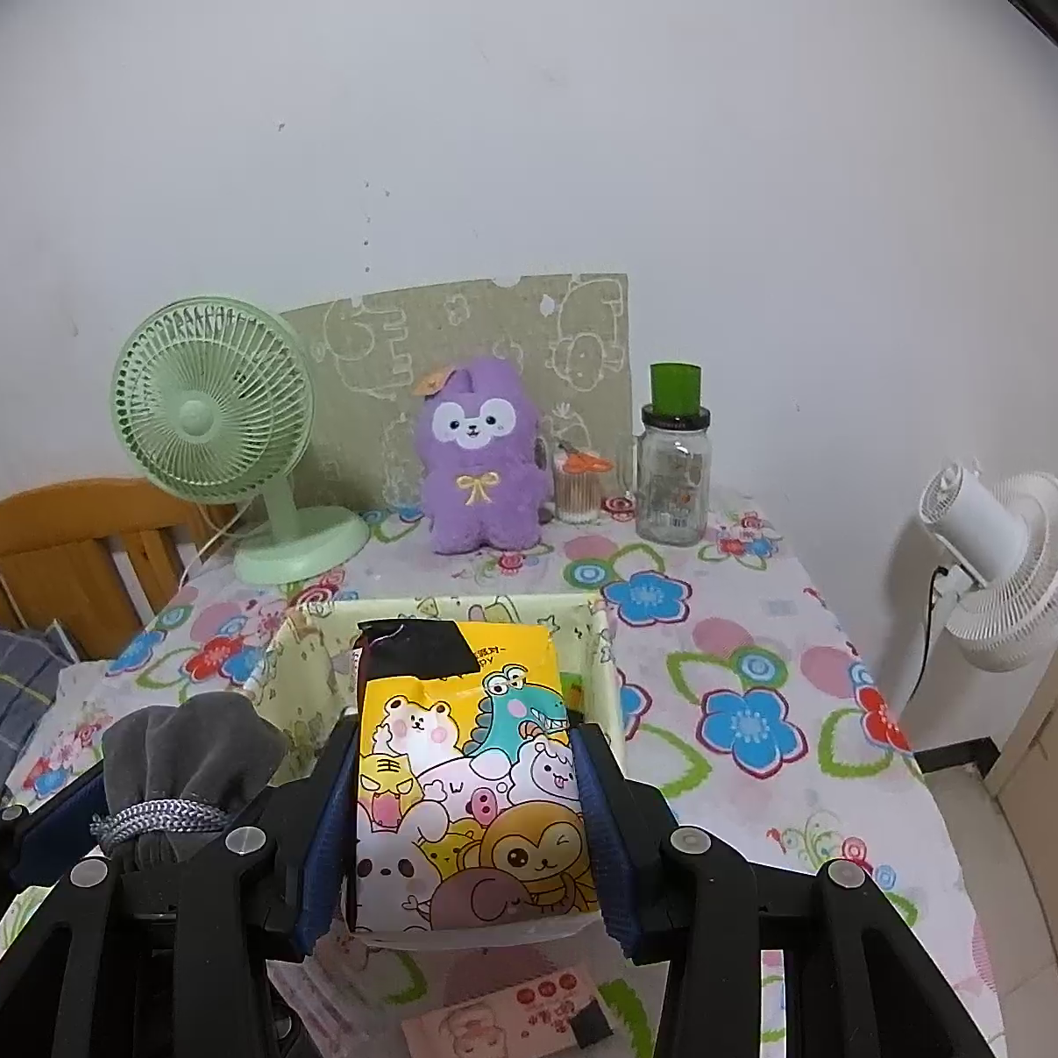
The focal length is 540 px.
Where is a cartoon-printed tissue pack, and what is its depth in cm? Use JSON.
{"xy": [468, 817], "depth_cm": 9.7}
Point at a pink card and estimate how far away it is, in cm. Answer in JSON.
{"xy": [546, 1014], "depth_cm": 19.1}
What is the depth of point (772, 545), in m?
0.519
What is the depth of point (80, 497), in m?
0.720
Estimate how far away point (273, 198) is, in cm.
49.5
